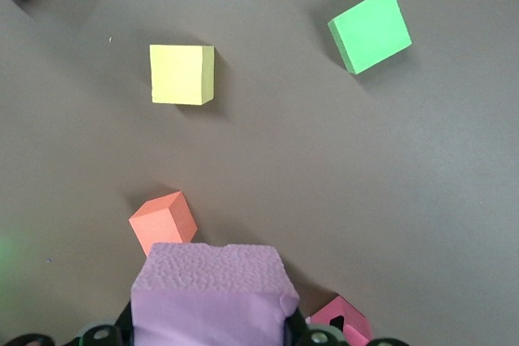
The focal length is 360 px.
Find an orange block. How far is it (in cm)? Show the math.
Pixel: (163, 221)
Endpoints: (134, 232), (191, 214)
Size in pixels = √((191 - 134)² + (232 - 214)²) = 60 px
Physical size ≈ 8.1 cm
Depth = focal length × physical size / size in pixels = 360 × 8.1 / 60 = 48.6 cm
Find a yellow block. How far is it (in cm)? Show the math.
Pixel: (181, 73)
Endpoints: (181, 45), (181, 104)
Size in pixels = 104 - 45 = 59 px
Physical size ≈ 6.4 cm
Depth = focal length × physical size / size in pixels = 360 × 6.4 / 59 = 39.1 cm
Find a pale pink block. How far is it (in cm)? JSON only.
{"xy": [209, 309], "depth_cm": 12.1}
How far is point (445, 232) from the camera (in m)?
0.468
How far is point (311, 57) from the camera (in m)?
0.428
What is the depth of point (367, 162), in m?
0.455
